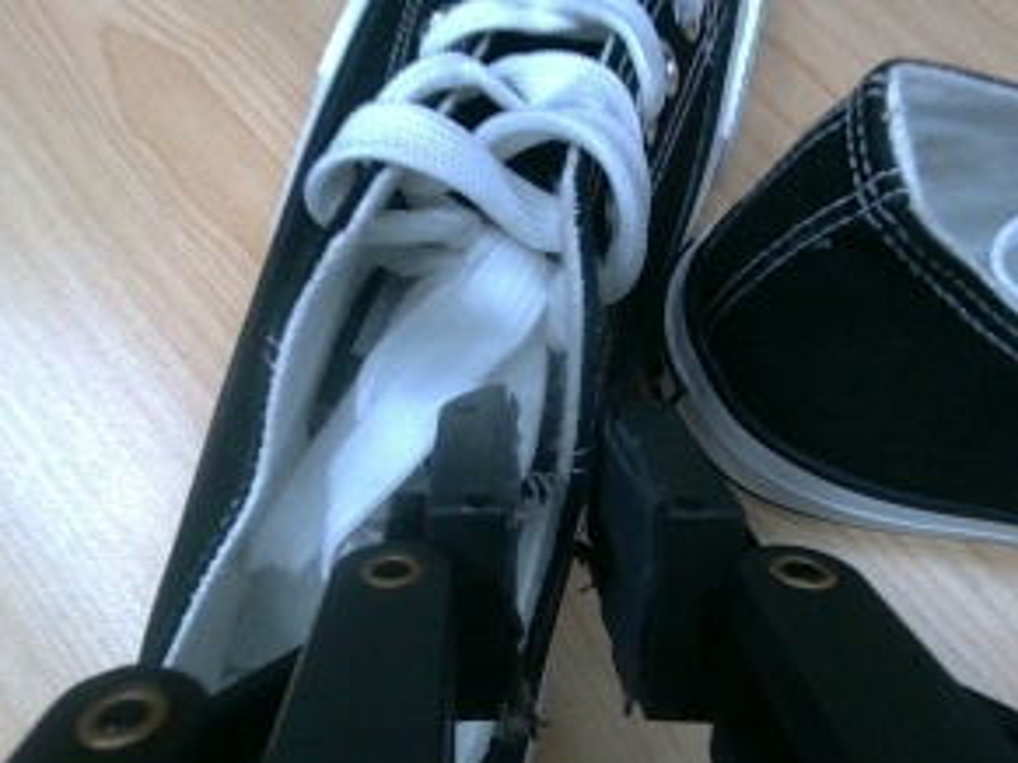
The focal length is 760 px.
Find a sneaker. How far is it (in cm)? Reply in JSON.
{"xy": [942, 306], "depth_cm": 10.2}
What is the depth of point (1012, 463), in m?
0.121
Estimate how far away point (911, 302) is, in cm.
10.3
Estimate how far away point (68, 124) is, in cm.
19.3
